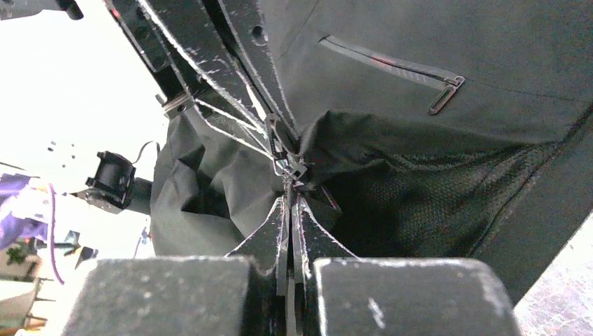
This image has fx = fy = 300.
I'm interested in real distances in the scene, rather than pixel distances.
straight-line distance point (298, 175) to point (555, 223): 13.7 cm.
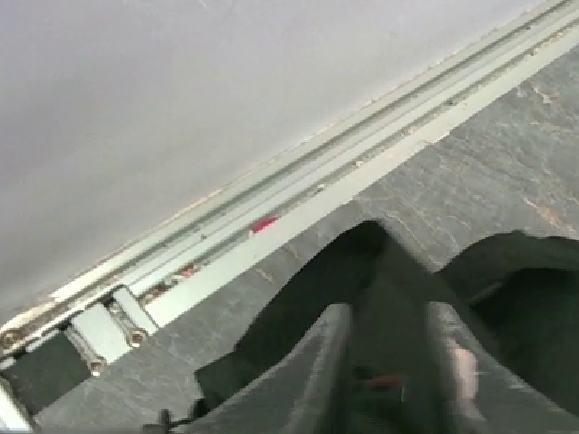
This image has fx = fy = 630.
straight-line distance point (449, 290) to point (559, 100): 26.0 cm.
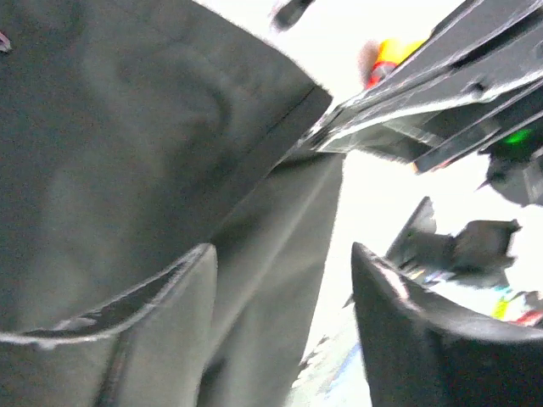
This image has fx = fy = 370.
straight-line distance point (426, 310) to point (478, 104): 15.5 cm.
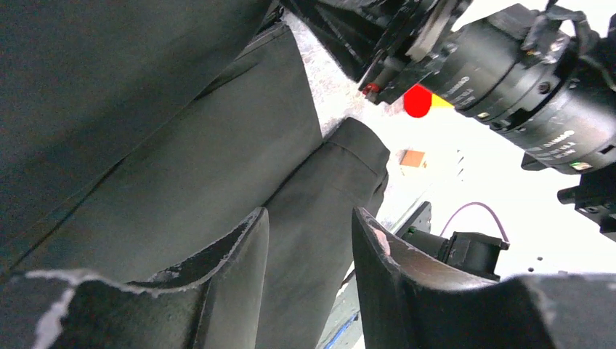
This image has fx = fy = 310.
straight-line distance point (373, 209) to point (90, 80): 28.1 cm.
